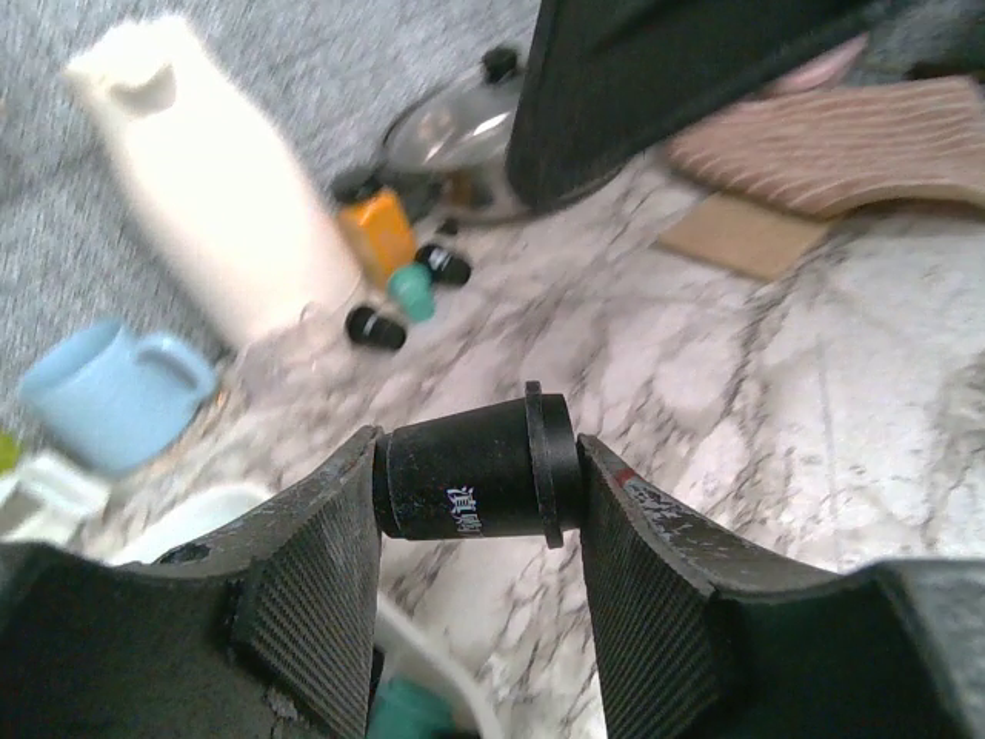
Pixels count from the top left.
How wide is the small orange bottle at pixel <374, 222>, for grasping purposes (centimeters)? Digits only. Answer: 5
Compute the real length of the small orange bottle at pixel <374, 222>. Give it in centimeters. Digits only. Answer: 9
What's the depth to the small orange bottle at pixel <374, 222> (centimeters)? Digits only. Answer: 49
